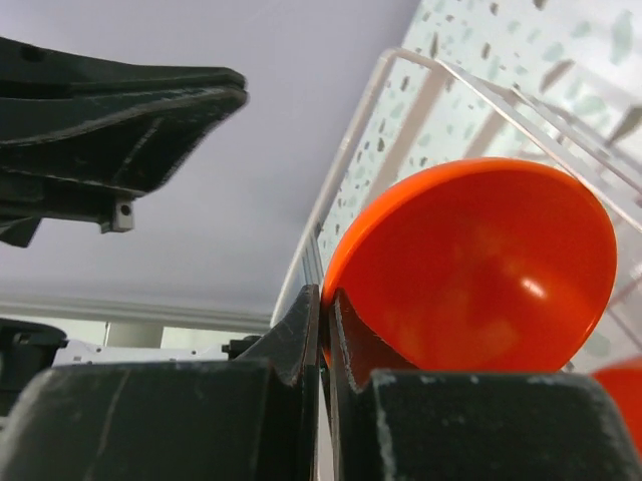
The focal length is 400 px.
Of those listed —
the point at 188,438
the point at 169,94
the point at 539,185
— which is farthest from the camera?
the point at 169,94

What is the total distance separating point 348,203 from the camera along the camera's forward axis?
607 millimetres

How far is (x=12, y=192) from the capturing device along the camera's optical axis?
0.534 feet

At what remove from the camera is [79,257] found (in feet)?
2.38

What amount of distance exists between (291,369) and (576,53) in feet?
0.97

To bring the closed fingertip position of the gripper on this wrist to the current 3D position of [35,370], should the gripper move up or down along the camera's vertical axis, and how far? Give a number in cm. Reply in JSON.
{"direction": "down", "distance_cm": 12.0}

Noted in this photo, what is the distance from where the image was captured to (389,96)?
52.3 centimetres

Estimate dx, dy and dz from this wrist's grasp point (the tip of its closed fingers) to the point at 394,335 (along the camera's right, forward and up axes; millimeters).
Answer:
(30, 25, -21)

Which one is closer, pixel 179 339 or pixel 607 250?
pixel 607 250

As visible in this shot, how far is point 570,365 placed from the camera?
23.5cm

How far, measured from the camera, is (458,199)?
155mm

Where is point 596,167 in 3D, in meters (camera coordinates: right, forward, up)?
(0.162, 0.236, 0.048)

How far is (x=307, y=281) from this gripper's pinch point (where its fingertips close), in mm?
585

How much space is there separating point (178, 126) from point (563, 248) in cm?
17.3

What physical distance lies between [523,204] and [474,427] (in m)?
0.14

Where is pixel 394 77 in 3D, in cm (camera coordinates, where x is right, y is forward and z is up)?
(8.7, 51.7, 22.3)

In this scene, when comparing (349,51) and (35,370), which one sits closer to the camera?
(35,370)

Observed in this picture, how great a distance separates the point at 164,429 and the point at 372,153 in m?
0.55

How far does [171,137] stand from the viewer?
183 millimetres

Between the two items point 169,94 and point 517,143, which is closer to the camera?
point 169,94

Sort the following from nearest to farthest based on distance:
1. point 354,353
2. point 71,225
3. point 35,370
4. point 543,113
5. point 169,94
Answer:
1. point 354,353
2. point 169,94
3. point 543,113
4. point 35,370
5. point 71,225

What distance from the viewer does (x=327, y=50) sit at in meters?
0.54

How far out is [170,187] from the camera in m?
0.65

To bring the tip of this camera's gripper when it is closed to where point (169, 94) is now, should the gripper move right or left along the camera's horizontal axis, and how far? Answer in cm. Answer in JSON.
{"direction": "left", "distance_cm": 6.5}

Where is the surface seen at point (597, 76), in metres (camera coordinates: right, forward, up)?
(0.168, 0.243, 0.106)

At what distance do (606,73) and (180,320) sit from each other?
0.81 meters

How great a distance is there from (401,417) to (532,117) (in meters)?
0.31
